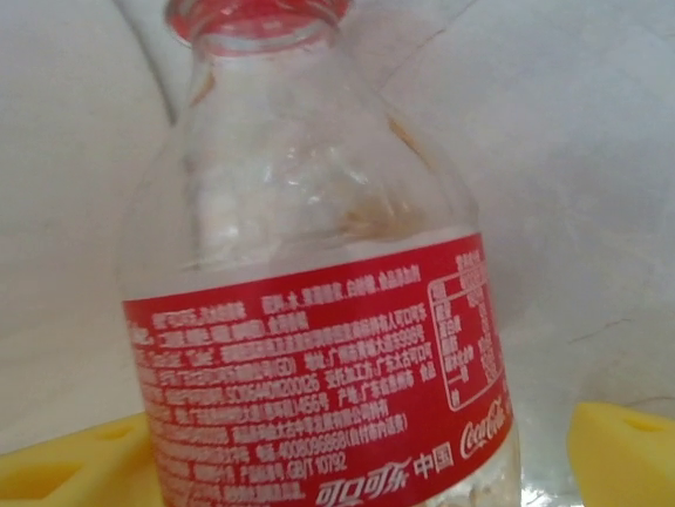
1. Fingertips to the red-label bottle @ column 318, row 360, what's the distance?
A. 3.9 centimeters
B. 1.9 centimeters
A
